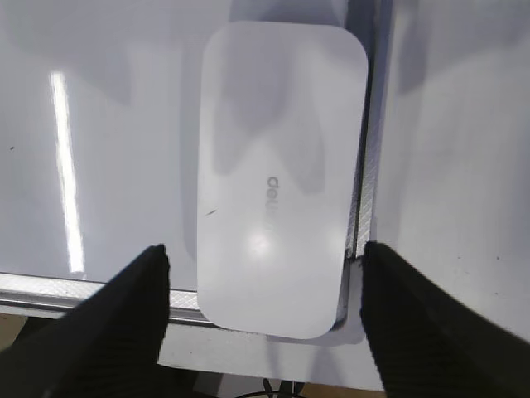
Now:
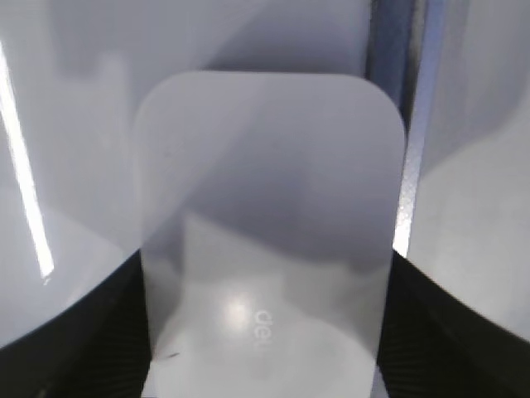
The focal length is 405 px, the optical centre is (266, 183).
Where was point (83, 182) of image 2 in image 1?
[160, 113]
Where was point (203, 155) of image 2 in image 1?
[243, 69]
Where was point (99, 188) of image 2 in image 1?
[171, 118]
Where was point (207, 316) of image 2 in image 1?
[237, 181]
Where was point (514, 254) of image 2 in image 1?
[468, 186]
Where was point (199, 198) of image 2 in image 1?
[238, 97]
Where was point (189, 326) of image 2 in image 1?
[225, 188]
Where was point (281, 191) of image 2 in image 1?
[289, 94]
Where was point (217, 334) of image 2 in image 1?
[243, 195]
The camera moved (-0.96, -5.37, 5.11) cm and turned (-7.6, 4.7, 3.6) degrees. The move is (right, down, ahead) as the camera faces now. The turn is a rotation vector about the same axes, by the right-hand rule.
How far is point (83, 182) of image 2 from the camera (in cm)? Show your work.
Match in image 1: (160, 113)
Lens distortion: small
Without the rotation = (160, 113) rotated by (7.6, -4.7, -3.6) degrees = (113, 62)
Shift in y = 62 - 182 = -120 px
Pixels from centre = 62 - 183 = -121 px
Depth = (focal length · move down - pixels from centre · move ahead) / shift = (405 · (-5.37) - (-121) · 5.11) / (-120) = (-2174.85 - (-618.31)) / (-120) = -1556.54 / (-120) = 13.0 cm
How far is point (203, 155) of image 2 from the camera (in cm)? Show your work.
Match in image 1: (243, 69)
Lens distortion: small
Without the rotation = (243, 69) rotated by (7.6, -4.7, -3.6) degrees = (198, 10)
Shift in y = 10 - 155 = -145 px
Pixels from centre = 10 - 183 = -173 px
Depth = (focal length · move down - pixels from centre · move ahead) / shift = (405 · (-5.37) - (-173) · 5.11) / (-145) = (-2174.85 - (-884.03)) / (-145) = -1290.82 / (-145) = 8.9 cm
